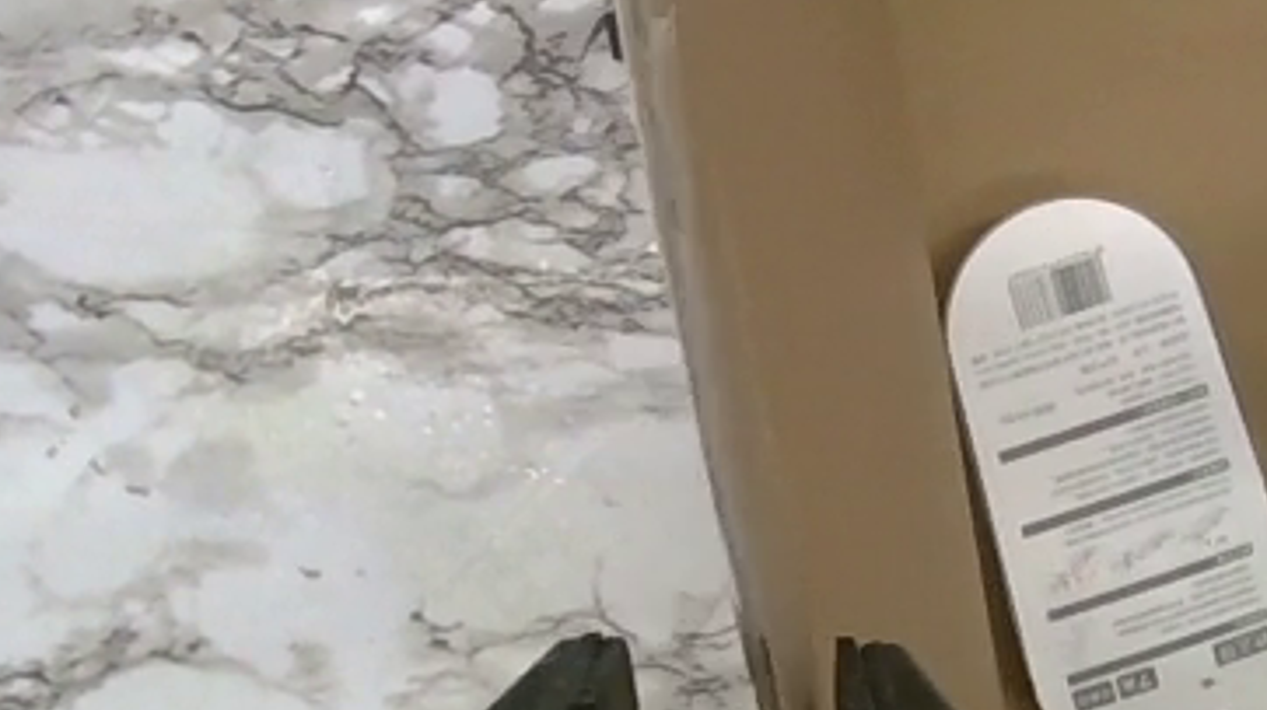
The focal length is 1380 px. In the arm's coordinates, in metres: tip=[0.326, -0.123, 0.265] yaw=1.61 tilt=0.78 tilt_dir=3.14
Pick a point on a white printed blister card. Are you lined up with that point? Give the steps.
White printed blister card: pixel (1139, 533)
Going straight down, the gripper lands at: (737, 481)
Gap right in the picture ~ 0.112 m
Gap up in the picture ~ -0.013 m
Picture right, in the arm's axes = (cos(yaw), sin(yaw)) = (cos(1.61), sin(1.61)) = (-0.039, 0.999)
Picture up, in the arm's axes = (-sin(yaw), cos(yaw)) = (-0.999, -0.039)
Move = gap right * picture right + gap up * picture up = 0.112 * (-0.039, 0.999) + (-0.013) * (-0.999, -0.039) = (0.009, 0.112) m
Target = tip + move = (0.326, -0.123) + (0.009, 0.112) = (0.335, -0.011) m
Length of the move = sqrt(0.009**2 + 0.112**2) = 0.112 m
Lined up (within 0.02 m)? 0.112 >= 0.02, so no
